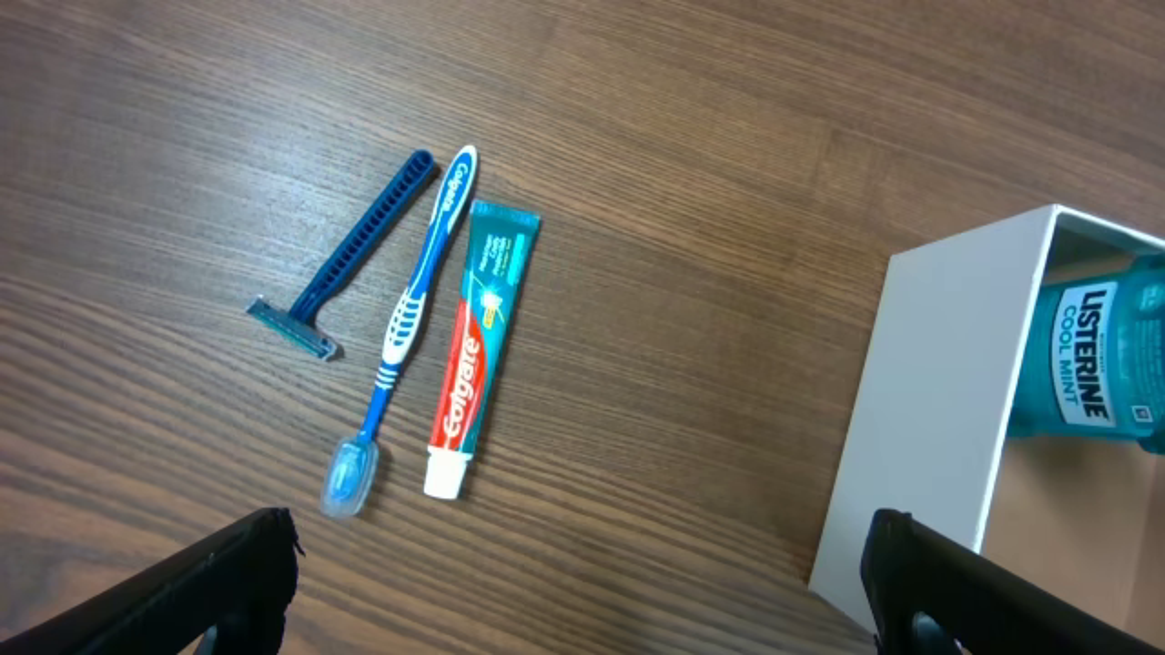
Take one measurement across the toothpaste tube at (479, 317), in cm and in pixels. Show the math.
Actual size: about 14.4 cm
Edges: (435, 497), (507, 207)
Apparent size = sqrt((507 - 435)^2 + (497 - 207)^2) = 299 px
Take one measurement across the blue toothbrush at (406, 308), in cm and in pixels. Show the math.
Actual size: about 18.2 cm
Edges: (336, 516), (459, 152)
Apparent size = sqrt((459 - 336)^2 + (516 - 152)^2) = 384 px
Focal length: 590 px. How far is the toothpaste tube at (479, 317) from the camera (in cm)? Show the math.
Depth = focal length * actual size / apparent size = 590 * 14.4 / 299 = 28.4 cm
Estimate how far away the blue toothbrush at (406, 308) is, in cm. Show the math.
Depth = focal length * actual size / apparent size = 590 * 18.2 / 384 = 28.0 cm
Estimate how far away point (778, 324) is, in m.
0.31
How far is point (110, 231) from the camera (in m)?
0.28
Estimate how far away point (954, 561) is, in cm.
7.4
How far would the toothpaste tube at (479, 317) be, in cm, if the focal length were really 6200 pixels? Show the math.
Depth = focal length * actual size / apparent size = 6200 * 14.4 / 299 = 298.6 cm
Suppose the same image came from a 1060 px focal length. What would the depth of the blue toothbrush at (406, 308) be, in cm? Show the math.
Depth = focal length * actual size / apparent size = 1060 * 18.2 / 384 = 50.2 cm
